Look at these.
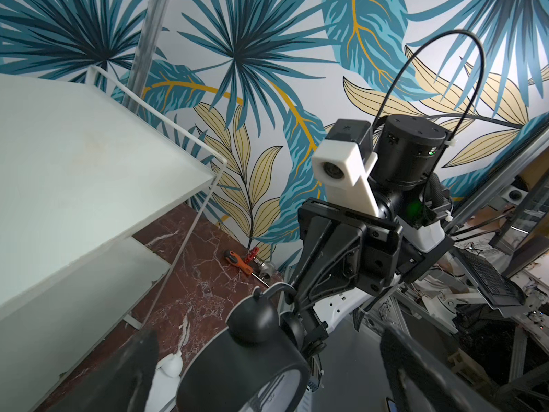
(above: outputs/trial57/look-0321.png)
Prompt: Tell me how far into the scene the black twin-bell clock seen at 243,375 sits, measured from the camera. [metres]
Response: 0.133m

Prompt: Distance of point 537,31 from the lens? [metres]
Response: 0.527m

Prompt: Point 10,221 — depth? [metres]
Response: 0.124m

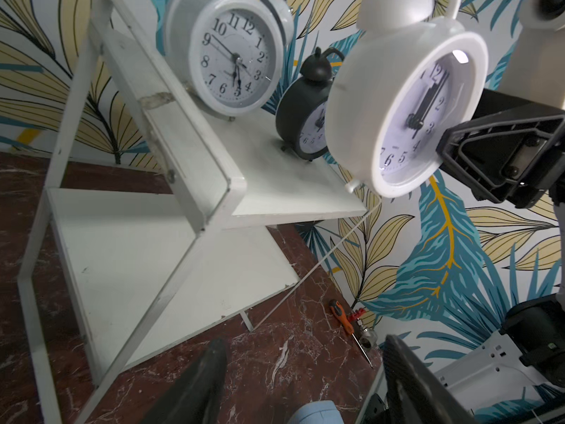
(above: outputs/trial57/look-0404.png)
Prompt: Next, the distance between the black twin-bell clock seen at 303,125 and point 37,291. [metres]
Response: 0.409m

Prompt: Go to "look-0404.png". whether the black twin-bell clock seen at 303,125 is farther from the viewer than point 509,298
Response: No

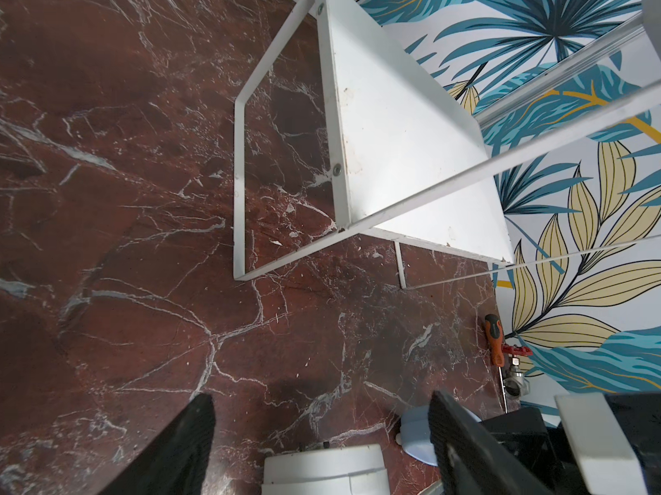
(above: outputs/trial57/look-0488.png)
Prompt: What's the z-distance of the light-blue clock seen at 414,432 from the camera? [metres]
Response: 0.343m

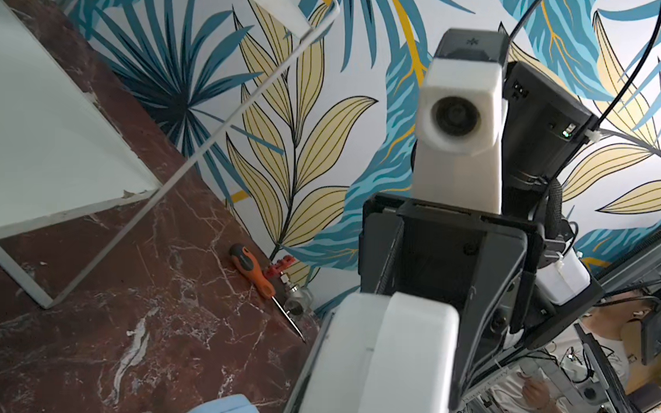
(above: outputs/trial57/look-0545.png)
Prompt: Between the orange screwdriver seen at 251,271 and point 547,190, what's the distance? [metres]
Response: 0.496m

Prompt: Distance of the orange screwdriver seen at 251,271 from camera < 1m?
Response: Yes

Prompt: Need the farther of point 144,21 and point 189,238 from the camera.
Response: Point 144,21

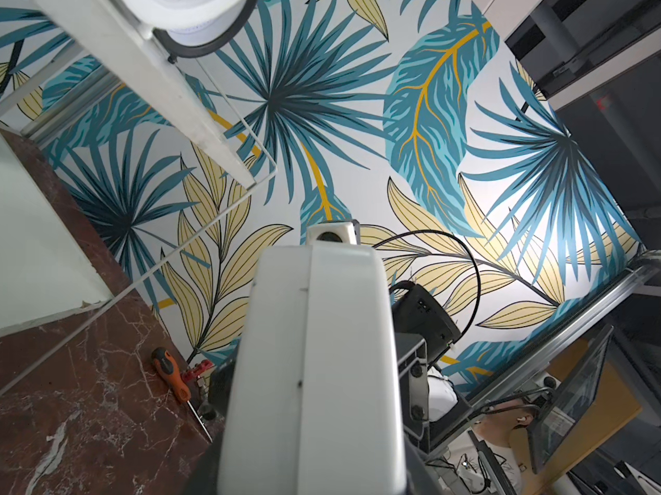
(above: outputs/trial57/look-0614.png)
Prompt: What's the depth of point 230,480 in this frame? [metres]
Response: 0.070m

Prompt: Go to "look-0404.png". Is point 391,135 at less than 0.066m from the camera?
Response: No

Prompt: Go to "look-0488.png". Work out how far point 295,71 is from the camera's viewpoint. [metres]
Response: 0.419m

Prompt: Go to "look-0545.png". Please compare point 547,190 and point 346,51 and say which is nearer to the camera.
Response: Point 547,190

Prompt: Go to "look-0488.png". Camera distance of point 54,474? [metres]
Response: 0.166m

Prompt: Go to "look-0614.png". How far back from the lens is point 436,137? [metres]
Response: 0.785m

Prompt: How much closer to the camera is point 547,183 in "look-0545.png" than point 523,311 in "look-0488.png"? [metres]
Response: 0.457m

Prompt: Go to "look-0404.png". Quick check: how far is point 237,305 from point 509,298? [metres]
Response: 0.704m

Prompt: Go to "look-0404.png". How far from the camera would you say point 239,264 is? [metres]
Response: 0.367m

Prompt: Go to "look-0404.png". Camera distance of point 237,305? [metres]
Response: 0.316m

